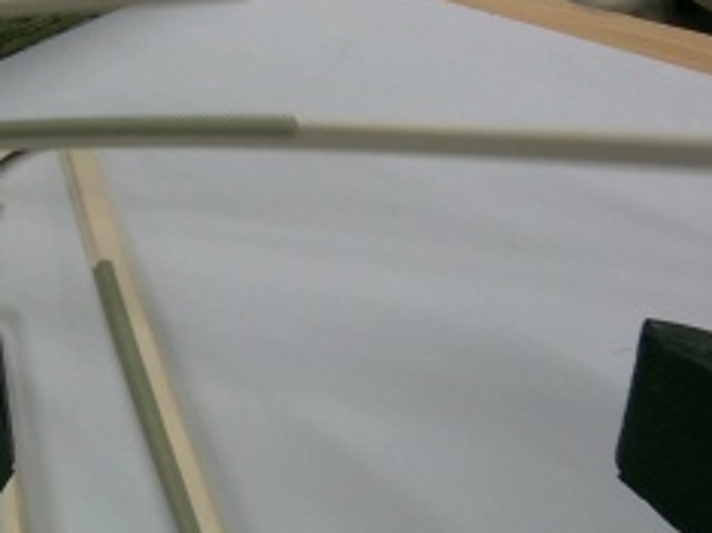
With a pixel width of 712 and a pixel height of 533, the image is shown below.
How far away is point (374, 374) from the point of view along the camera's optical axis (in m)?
0.247

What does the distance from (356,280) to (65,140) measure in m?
0.187

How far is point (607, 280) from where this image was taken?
0.287 m

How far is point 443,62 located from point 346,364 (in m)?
0.242

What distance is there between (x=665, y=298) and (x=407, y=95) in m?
0.182

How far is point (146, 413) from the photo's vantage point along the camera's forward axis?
22.5cm

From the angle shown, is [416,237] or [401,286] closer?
[401,286]

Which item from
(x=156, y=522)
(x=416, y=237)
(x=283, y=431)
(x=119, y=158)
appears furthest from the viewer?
(x=119, y=158)

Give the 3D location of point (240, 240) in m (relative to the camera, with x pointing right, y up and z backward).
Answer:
(-0.053, 0.012, -0.298)

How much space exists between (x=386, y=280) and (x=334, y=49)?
0.210 m

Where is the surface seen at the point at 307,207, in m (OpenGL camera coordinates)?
(-0.024, 0.028, -0.316)

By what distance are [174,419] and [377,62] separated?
27.8 cm

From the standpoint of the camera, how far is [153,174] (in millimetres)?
333

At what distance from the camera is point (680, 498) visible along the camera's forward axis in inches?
3.51

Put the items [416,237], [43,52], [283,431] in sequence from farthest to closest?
[43,52] > [416,237] > [283,431]

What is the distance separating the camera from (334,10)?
1.560 feet

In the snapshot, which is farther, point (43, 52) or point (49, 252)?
point (43, 52)

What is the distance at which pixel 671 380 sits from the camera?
9.0cm

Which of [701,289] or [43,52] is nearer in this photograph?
[701,289]

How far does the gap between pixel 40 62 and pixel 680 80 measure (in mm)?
390

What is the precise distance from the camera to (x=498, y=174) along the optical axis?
338mm

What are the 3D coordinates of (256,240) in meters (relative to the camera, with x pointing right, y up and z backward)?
(-0.046, 0.012, -0.298)

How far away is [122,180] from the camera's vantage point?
329 mm
